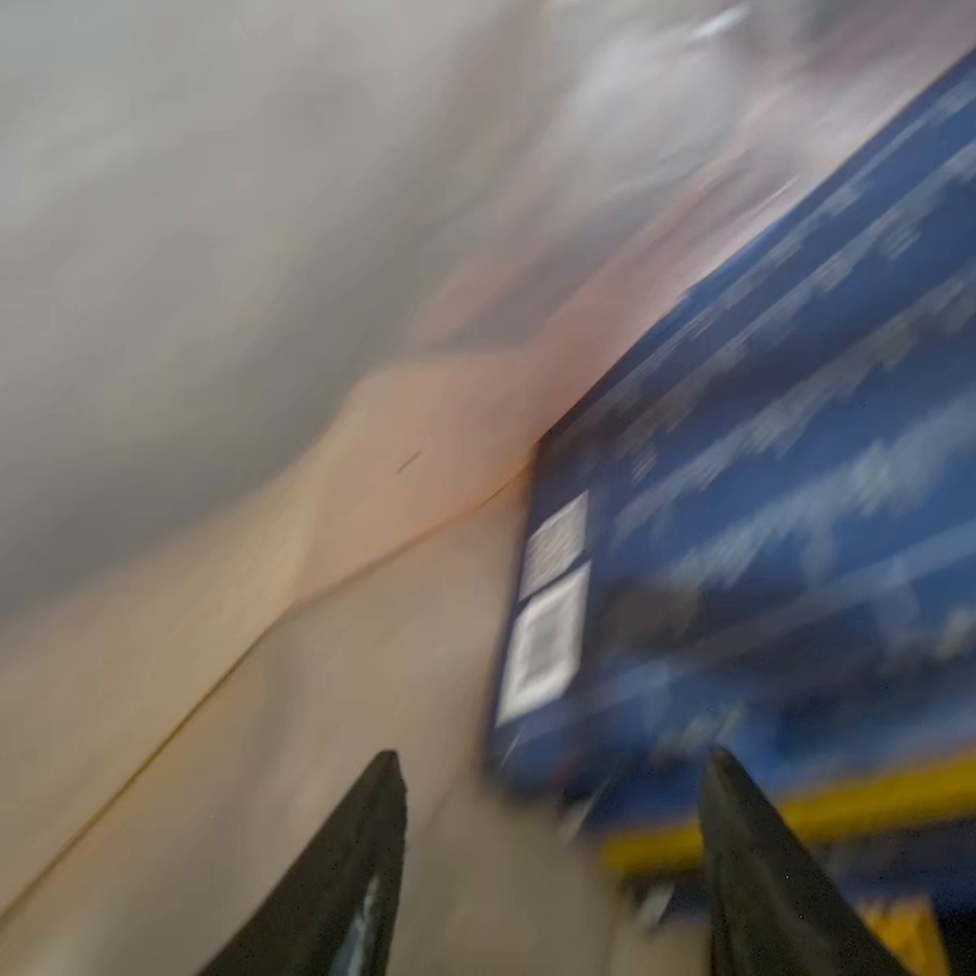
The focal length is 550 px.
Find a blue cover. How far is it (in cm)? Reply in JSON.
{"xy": [915, 414], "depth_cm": 11.3}
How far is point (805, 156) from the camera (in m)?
0.149
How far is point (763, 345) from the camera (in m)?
0.152
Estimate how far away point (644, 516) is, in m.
0.164
